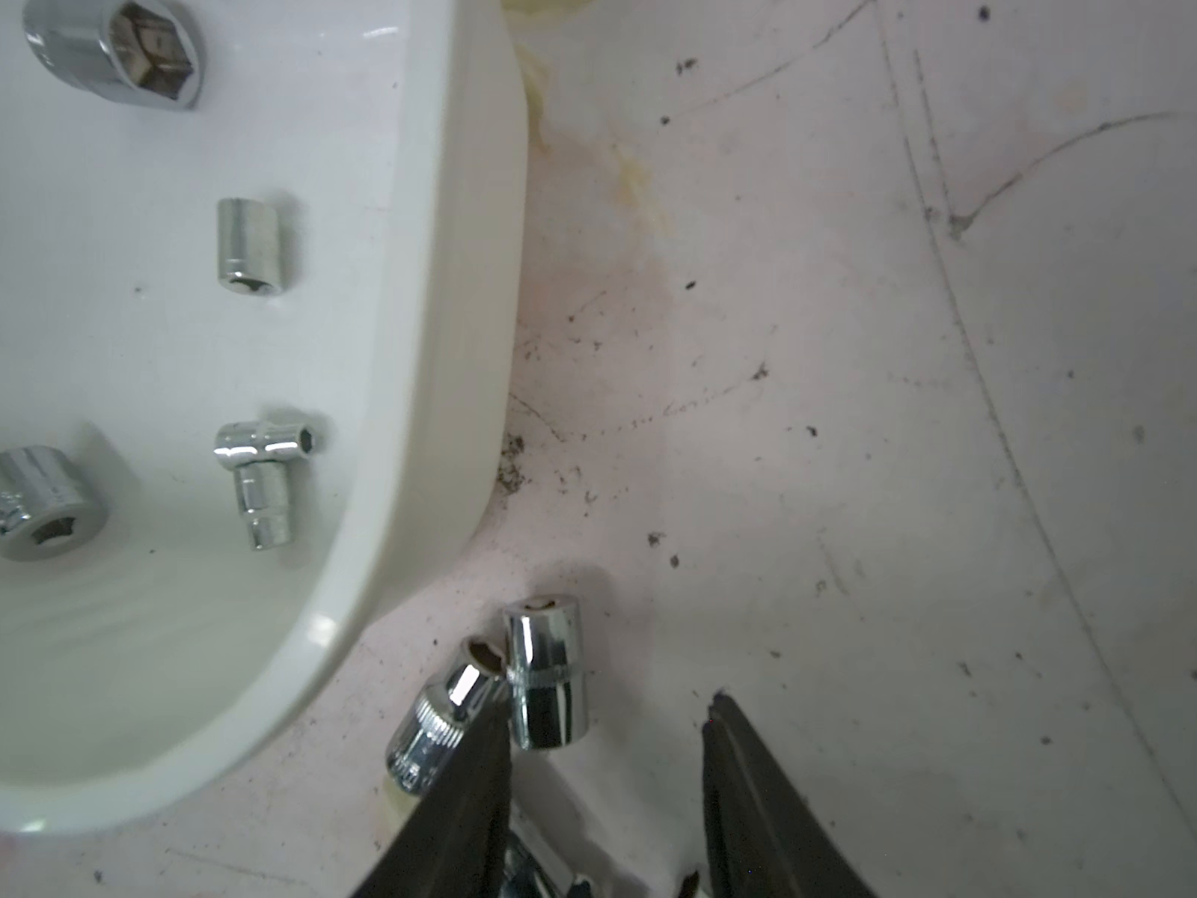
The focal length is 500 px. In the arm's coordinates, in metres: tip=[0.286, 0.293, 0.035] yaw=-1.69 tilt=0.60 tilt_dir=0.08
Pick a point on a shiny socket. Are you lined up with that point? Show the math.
Shiny socket: at (545, 640)
Spot straight below the gripper: (616, 689)
Error right in the picture ≈ -0.014 m
Error up in the picture ≈ 0.012 m
Picture right, in the arm's axes = (cos(yaw), sin(yaw)) = (cos(-1.69), sin(-1.69)) = (-0.119, -0.993)
Picture up, in the arm's axes = (-sin(yaw), cos(yaw)) = (0.993, -0.119)
Move = error right · picture right + error up · picture up = -0.014 · (-0.119, -0.993) + 0.012 · (0.993, -0.119) = (0.014, 0.012) m
Target = tip + move = (0.286, 0.293) + (0.014, 0.012) = (0.300, 0.305) m
Length of the move = √(0.014² + 0.012²) = 0.018 m
Lined up (within 0.02 m)? 0.018 < 0.02, so yes
